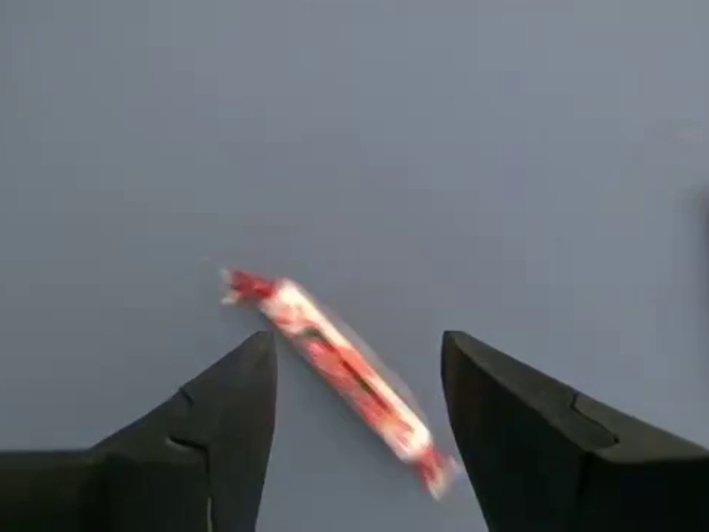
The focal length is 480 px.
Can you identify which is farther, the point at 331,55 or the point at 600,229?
the point at 600,229

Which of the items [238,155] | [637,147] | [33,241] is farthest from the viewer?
[637,147]

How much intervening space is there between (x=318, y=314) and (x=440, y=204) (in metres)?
0.06

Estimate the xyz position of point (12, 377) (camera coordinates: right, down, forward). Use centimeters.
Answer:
(-9.2, 3.0, 12.0)

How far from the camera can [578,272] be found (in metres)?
0.19

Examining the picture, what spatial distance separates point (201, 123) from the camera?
146mm

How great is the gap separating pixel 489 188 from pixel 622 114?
7.4cm

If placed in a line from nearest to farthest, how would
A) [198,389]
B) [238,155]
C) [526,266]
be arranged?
[198,389] → [238,155] → [526,266]

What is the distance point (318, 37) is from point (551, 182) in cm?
10.2

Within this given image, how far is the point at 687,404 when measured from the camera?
0.20 metres

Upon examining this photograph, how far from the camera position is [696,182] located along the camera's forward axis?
213mm

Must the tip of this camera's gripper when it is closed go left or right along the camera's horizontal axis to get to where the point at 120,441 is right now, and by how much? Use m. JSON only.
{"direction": "left", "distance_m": 0.030}

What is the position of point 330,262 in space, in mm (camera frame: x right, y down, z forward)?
(-8, -1, 154)

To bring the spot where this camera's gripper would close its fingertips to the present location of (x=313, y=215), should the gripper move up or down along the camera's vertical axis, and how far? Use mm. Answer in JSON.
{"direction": "up", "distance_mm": 35}

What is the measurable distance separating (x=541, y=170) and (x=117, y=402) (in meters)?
0.17

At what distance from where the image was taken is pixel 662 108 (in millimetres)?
212

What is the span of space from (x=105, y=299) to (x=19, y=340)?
0.95 inches

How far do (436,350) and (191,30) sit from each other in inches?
5.17

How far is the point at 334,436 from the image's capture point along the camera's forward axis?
0.15 meters

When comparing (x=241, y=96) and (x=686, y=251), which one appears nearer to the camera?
(x=241, y=96)

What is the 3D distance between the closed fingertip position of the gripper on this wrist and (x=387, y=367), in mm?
49

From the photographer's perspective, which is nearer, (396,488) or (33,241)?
(33,241)

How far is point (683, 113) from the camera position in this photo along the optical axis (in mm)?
216

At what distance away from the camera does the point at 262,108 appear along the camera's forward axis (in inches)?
6.04

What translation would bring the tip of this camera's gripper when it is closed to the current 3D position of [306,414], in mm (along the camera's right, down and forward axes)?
(-16, 26, 35)

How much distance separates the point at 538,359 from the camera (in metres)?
0.17

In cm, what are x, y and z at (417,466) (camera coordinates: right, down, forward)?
(1.9, 6.2, 14.9)
